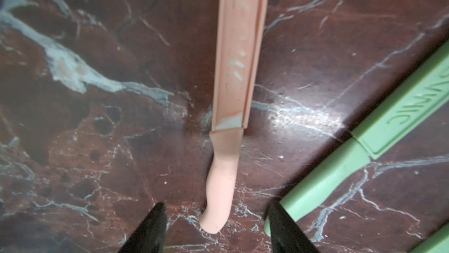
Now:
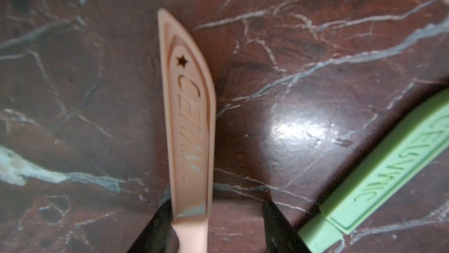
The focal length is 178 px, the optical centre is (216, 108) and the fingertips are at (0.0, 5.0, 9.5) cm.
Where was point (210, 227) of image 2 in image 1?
[244, 148]
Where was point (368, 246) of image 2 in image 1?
[389, 182]
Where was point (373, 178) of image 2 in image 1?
[410, 99]
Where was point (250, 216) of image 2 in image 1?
[283, 140]
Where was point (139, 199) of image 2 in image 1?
[184, 114]
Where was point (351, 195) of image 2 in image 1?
[385, 116]
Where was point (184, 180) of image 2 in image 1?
[227, 88]
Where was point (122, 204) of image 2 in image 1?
[168, 118]
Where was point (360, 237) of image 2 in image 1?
[383, 171]
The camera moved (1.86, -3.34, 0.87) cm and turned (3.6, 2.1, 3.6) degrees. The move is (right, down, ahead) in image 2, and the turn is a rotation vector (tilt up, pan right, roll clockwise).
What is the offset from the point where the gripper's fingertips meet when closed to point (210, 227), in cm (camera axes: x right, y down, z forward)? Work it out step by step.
In image 1: (244, 148)
Lens distortion: small, but non-square pixels can throw off triangulation
Estimated depth ≈ 10.1 cm
Right of the camera ≈ -0.3 cm
Down from the camera ≈ 6.3 cm
From the fingertips = (right, down, depth) − fingertips = (-0.3, 6.3, 10.1) − (0.0, 5.0, 9.5) = (-0.3, 1.3, 0.6) cm
Between the fingers? maybe
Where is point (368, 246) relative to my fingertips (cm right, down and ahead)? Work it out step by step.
In image 1: (389, 182)
Lens distortion: small
Corrected for the turn = (389, 182) rotated by (-3.6, -2.1, -3.6) degrees = (386, 182)
Disparity in y = 182 − 246 = -64 px
Pixels from centre = 182 − 108 = 74 px
Depth = (focal length × move down − pixels from centre × move ahead) ÷ disparity = (178 × (-3.34) − 74 × 0.87) ÷ (-64) = (-594.52 − 64.38) ÷ (-64) = -658.9 ÷ (-64) = 10.3 cm
Right of the camera ≈ 8.8 cm
Down from the camera ≈ 7.5 cm
From the fingertips = (right, down, depth) − fingertips = (8.8, 7.5, 10.3) − (0.0, 5.0, 9.5) = (8.8, 2.5, 0.8) cm
Between the fingers? no
